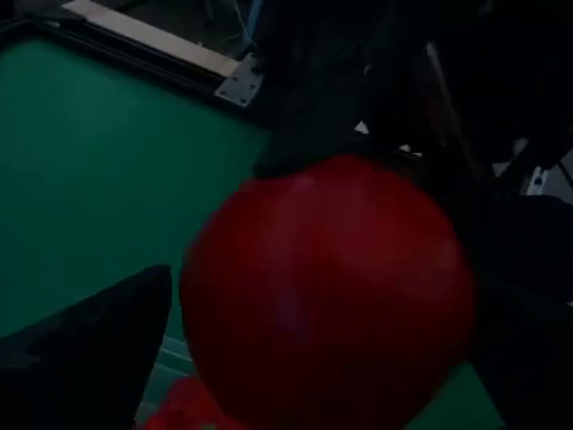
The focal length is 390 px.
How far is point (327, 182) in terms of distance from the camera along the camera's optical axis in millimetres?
89

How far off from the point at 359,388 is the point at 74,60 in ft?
1.999

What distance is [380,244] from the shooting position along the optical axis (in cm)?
8.2

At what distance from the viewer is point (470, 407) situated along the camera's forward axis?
0.344 meters

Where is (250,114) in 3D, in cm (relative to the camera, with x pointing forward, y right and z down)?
(56.1, -5.3, -14.6)

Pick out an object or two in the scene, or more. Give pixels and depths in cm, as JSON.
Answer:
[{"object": "pepper", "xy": [331, 293], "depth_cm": 7.9}]

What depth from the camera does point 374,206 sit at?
0.086m

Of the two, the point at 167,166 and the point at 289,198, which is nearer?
the point at 289,198

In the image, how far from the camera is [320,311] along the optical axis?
0.260 feet

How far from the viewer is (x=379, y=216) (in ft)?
0.279

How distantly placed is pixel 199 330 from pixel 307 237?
34mm

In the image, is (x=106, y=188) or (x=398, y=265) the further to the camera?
(x=106, y=188)

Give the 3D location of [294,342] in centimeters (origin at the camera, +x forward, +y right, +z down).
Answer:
(7.9, 0.2, 2.6)

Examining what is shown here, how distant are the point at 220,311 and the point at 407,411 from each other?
0.155 ft

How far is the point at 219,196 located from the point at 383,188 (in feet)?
1.183

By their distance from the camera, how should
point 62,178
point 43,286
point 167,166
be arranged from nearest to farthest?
point 43,286 → point 62,178 → point 167,166

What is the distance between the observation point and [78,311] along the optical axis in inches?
2.93

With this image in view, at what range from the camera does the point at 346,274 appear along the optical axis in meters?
0.079
